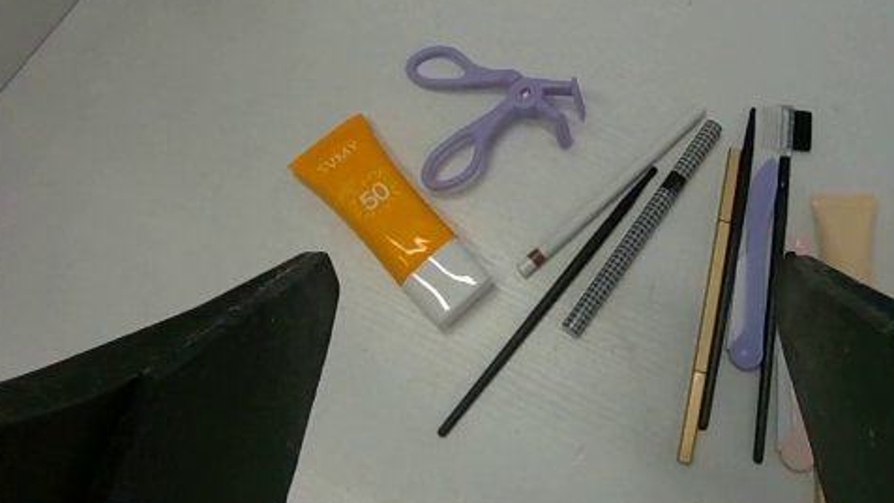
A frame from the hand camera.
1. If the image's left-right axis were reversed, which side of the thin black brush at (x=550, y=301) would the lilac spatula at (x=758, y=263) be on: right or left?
Left
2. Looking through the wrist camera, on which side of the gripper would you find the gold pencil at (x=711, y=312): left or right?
Right
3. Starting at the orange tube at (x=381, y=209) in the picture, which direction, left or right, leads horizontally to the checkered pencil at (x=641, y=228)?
Right
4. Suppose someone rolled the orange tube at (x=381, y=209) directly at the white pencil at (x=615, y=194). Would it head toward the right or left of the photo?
Right
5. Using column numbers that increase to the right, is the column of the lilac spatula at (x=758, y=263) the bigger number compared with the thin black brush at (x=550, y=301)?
Yes
